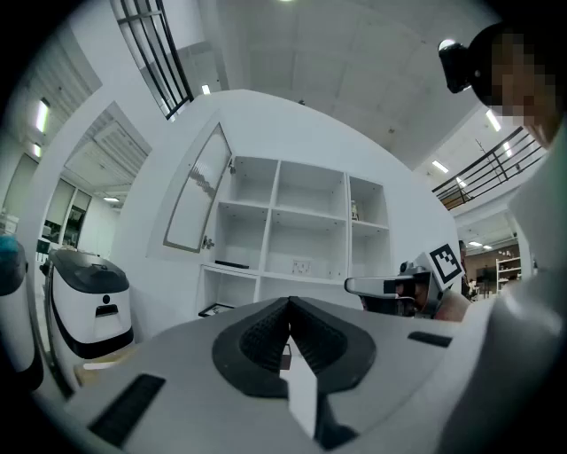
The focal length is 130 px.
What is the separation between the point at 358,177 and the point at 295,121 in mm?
973

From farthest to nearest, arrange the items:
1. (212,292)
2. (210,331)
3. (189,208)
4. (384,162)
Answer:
(384,162), (212,292), (189,208), (210,331)

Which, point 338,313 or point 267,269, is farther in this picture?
point 267,269

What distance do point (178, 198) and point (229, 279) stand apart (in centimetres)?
56.3

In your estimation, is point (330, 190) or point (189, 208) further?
point (330, 190)

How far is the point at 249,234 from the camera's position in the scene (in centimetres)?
83.2

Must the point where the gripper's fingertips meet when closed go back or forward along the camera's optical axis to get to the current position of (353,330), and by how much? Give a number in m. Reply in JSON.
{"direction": "back", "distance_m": 0.055}

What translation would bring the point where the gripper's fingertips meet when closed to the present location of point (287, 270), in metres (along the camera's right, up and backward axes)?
(0.006, -0.207, -0.680)

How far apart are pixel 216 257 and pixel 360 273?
89.7 cm

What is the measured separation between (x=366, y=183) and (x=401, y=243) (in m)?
0.618

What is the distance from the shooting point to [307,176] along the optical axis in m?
0.815

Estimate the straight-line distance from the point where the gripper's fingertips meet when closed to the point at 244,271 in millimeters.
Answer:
489

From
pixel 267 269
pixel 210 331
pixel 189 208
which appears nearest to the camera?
pixel 210 331

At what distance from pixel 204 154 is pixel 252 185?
48.2 cm

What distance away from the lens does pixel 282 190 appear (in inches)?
36.51

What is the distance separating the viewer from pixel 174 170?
324 mm

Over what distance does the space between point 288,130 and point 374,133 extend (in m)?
3.554

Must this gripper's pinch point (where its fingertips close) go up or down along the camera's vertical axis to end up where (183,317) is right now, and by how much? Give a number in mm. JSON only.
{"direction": "down", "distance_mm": 310}

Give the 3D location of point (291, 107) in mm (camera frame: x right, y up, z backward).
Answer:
(69, 1437, -1275)

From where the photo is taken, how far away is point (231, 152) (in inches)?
26.07

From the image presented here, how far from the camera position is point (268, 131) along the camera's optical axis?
3.564 feet

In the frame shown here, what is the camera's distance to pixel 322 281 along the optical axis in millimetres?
582

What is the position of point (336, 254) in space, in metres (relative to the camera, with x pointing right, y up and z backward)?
(0.288, -0.147, -0.722)

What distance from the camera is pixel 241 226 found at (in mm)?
841

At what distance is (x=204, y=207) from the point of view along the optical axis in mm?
520

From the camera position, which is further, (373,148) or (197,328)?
(373,148)

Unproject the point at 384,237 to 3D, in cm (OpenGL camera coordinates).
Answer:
(58.4, -5.3, -67.8)
